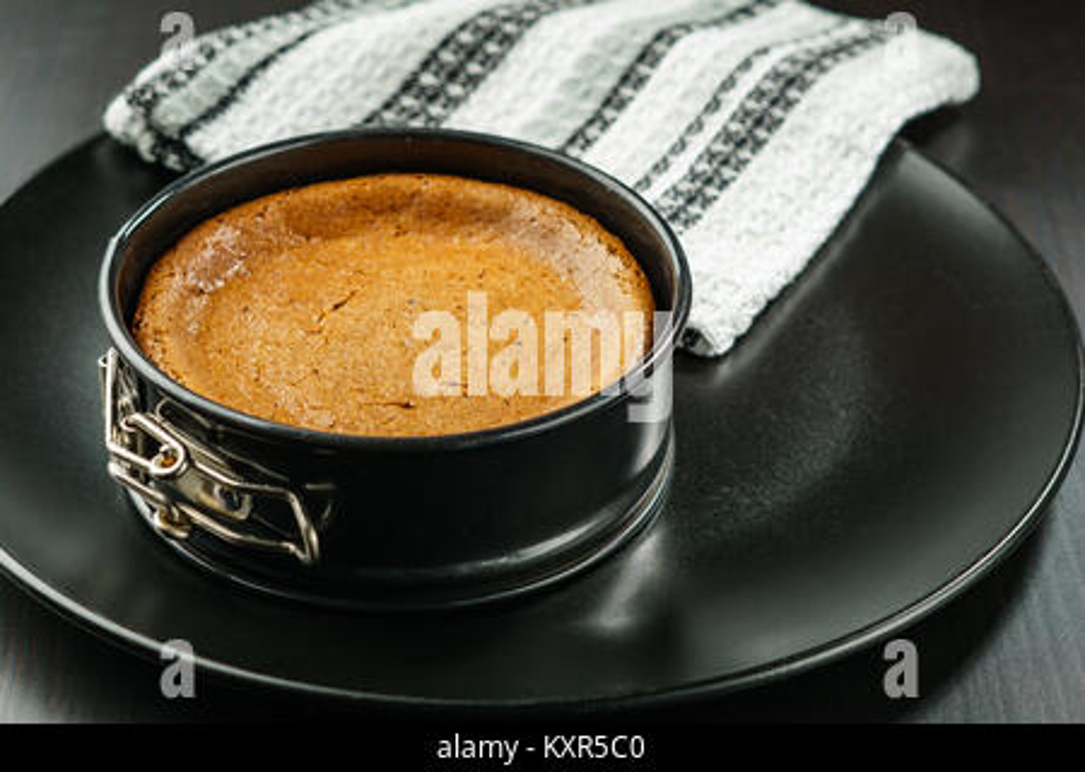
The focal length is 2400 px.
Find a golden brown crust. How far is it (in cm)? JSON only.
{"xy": [370, 290], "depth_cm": 48.9}
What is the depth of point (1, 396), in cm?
49.8
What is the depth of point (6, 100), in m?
0.648
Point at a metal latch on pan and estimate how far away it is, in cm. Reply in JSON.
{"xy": [191, 476], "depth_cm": 45.1}
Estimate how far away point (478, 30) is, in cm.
60.2
